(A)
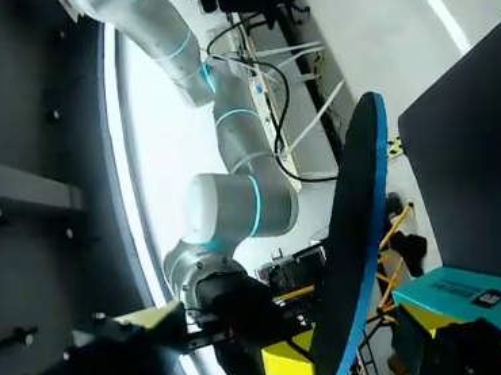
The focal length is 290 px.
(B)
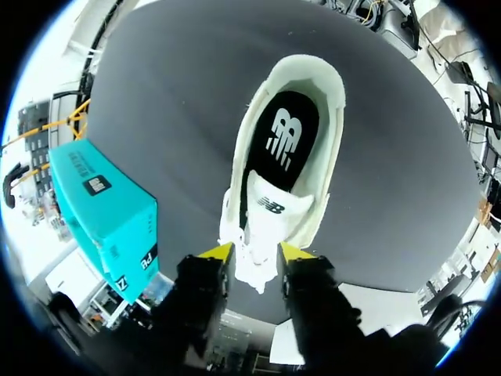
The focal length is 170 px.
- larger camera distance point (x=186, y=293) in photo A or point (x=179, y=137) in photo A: point (x=179, y=137) in photo A
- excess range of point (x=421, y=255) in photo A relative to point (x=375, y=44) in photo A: 29 centimetres
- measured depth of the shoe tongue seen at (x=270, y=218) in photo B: 12 centimetres
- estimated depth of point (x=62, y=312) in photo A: 237 centimetres
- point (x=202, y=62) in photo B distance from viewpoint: 18 centimetres
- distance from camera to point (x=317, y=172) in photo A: 308 centimetres
